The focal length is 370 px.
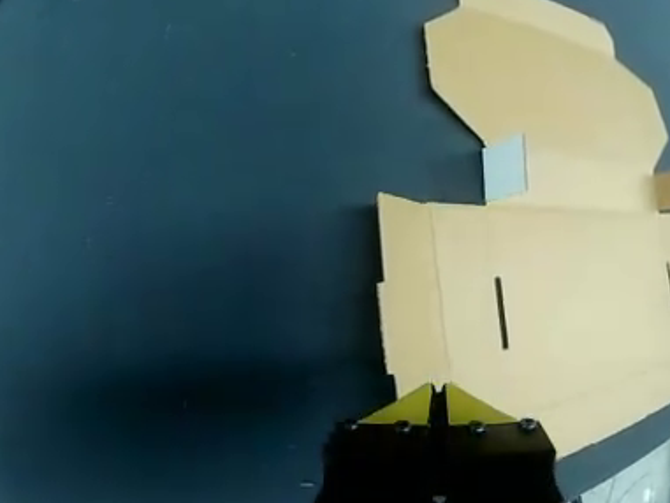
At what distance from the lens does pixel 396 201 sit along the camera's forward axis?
0.634 feet

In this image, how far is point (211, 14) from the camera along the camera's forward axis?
223 mm

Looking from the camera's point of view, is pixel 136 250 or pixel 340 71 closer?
pixel 136 250

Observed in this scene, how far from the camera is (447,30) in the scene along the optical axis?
0.784ft

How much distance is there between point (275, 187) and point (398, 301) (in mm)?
94

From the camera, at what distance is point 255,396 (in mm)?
187

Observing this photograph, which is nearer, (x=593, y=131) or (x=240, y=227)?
(x=240, y=227)

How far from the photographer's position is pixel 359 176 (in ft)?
0.701

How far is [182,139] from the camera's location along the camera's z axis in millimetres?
206

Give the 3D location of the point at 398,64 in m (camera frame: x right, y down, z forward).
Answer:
(0.037, -0.130, 0.231)

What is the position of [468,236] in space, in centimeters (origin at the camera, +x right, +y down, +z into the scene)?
(8.1, -0.9, 21.5)

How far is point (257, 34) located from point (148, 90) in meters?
0.083

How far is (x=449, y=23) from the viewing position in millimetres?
241

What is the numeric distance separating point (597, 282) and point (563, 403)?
9.5 cm

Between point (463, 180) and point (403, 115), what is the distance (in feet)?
0.189

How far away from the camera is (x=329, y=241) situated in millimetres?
205

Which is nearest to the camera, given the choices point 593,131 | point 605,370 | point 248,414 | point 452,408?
point 452,408

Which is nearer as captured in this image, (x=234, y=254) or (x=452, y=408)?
(x=452, y=408)

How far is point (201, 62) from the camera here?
21.5cm

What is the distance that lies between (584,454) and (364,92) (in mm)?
304

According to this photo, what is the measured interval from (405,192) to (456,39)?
137 mm

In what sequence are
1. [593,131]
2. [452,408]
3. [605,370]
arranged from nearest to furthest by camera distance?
[452,408] < [605,370] < [593,131]

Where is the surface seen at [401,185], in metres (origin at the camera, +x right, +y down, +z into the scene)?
(0.039, -0.039, 0.216)
